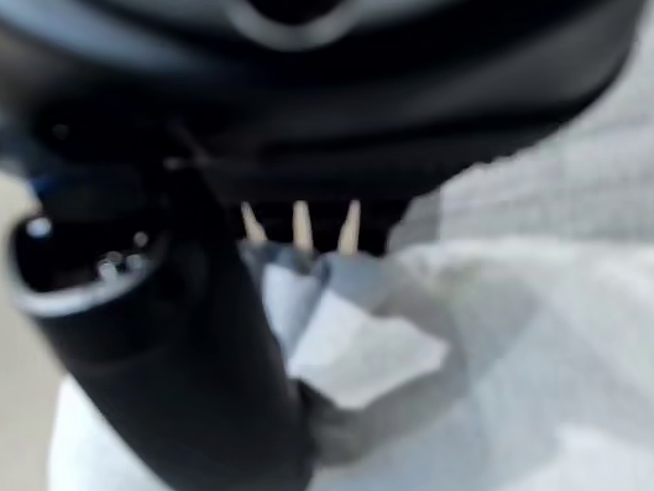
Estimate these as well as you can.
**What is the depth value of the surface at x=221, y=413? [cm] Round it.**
about 8 cm

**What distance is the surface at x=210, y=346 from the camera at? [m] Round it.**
about 0.07 m

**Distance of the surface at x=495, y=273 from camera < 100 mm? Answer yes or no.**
no

